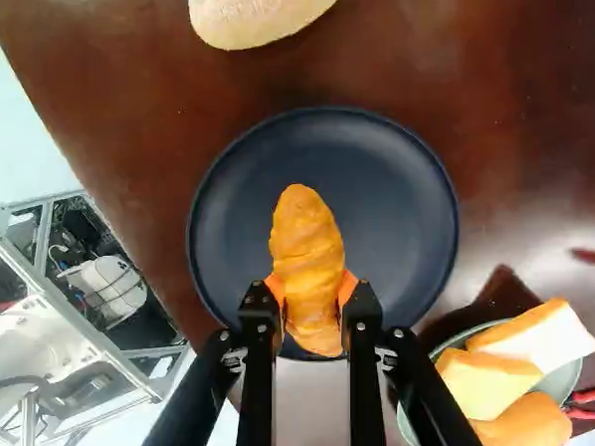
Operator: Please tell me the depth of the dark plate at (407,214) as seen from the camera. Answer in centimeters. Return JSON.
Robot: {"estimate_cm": 22.1}
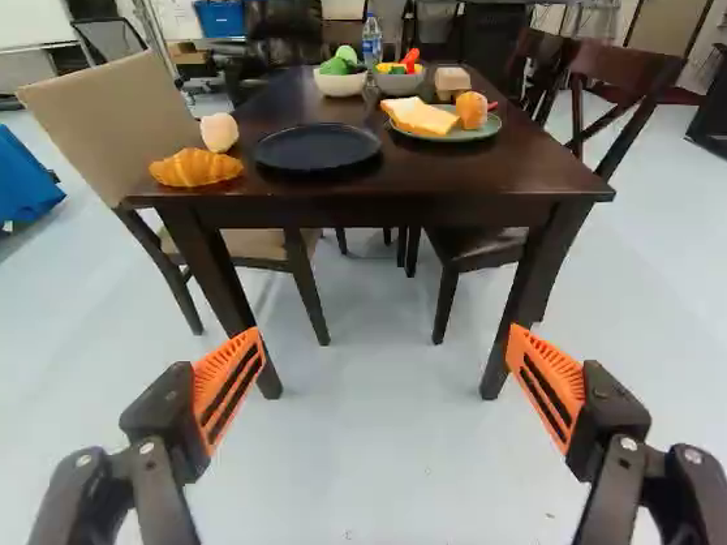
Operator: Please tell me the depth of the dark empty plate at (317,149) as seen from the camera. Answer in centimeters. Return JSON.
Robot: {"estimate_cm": 62.9}
